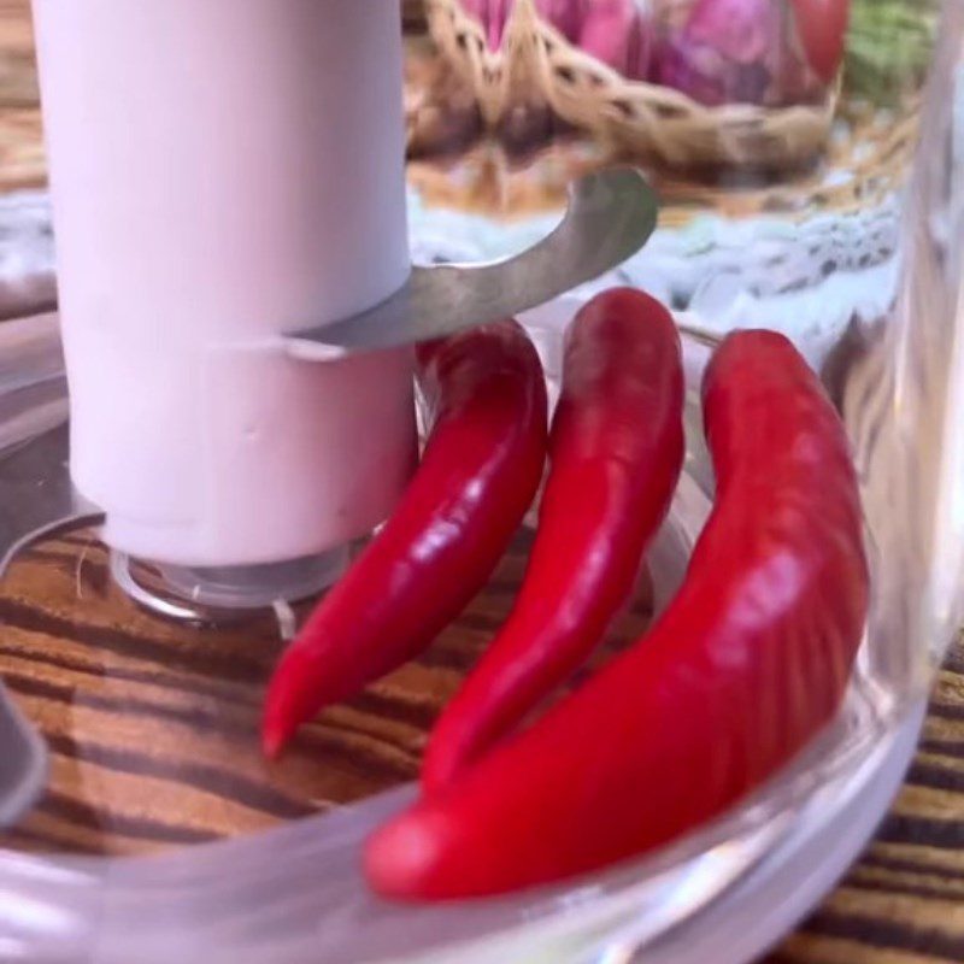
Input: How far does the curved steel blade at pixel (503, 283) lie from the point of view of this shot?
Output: 16.0 cm.
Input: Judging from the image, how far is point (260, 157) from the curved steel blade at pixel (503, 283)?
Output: 2.2 cm.
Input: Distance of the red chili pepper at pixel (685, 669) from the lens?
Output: 13.2 cm.
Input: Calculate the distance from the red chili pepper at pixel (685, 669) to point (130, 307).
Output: 4.5 cm.
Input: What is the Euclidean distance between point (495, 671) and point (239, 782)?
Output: 2.0 cm.
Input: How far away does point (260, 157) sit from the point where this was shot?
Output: 14.6 cm.
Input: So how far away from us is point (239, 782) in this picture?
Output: 14.7 cm.
